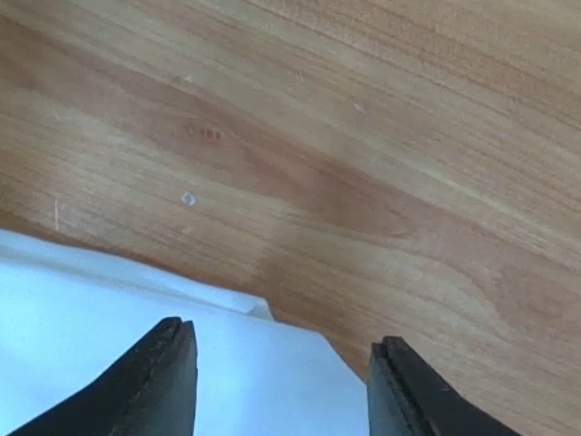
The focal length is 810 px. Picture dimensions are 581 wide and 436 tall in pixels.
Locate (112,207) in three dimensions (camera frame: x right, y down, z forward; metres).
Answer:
(-0.042, -0.002, 0.189)

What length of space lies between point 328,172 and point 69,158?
0.060 meters

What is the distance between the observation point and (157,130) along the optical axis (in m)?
0.187

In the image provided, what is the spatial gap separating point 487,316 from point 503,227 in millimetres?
22

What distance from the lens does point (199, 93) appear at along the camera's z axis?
7.33 inches

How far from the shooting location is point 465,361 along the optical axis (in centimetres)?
19.4

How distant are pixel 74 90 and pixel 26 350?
0.205ft

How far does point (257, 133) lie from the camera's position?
187 millimetres

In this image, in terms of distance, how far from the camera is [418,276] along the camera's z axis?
19.1 cm

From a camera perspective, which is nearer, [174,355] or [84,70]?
[174,355]

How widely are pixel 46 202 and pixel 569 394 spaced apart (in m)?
0.133

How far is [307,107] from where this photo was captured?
0.187 meters

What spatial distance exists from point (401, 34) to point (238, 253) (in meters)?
0.063

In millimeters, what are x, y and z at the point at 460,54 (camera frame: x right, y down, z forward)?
(39, -37, 186)

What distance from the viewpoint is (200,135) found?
0.614 feet

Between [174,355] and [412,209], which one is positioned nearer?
[174,355]

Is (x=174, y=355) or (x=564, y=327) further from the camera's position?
(x=564, y=327)

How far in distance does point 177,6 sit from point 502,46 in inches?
2.93

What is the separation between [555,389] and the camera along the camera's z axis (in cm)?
19.5

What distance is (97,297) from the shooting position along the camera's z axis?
7.51 inches

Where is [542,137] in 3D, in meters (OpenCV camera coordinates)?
(0.058, -0.019, 0.188)
